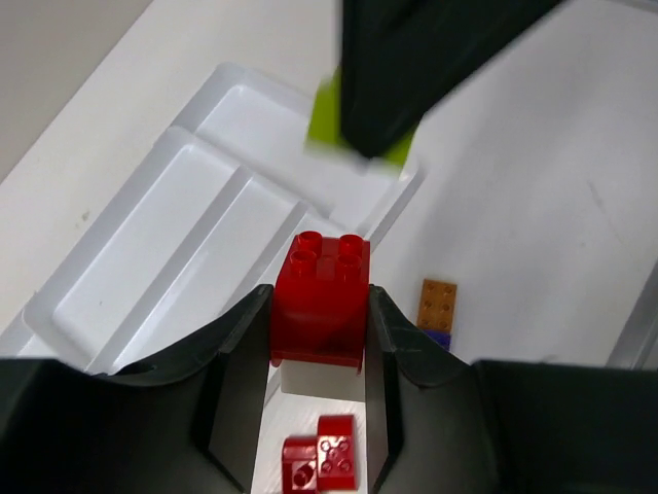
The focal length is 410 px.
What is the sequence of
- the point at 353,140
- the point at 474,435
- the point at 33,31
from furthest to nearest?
the point at 33,31
the point at 353,140
the point at 474,435

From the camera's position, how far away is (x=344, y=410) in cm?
37.2

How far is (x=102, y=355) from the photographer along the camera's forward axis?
0.42 m

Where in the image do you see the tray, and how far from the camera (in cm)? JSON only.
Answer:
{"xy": [185, 226], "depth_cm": 45.2}

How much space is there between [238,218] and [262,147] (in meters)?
0.09

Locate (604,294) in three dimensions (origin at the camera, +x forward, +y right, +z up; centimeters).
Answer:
(36.2, 24.9, -4.0)

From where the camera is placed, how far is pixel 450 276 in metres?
0.39

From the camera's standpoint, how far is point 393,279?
39.8 centimetres

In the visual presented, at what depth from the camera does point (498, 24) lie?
0.299 ft

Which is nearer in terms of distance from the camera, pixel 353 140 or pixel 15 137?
pixel 353 140

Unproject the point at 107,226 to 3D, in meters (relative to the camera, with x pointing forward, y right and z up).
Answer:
(0.450, -0.248, 0.027)

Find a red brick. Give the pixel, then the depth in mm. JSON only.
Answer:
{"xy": [321, 293], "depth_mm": 135}

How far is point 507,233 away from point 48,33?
57.6 centimetres

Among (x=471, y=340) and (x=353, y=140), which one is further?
(x=471, y=340)

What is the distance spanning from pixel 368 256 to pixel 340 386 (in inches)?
1.91

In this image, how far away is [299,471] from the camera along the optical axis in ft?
1.14

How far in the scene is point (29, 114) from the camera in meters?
0.51

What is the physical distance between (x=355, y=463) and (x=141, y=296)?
274mm

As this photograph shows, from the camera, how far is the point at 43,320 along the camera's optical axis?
0.43 metres
